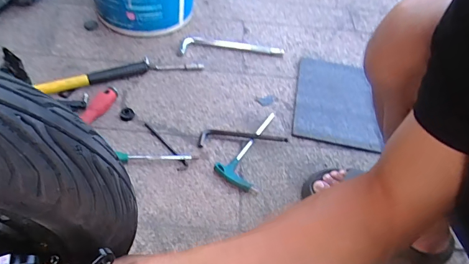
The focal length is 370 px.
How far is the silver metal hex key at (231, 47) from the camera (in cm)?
89.0
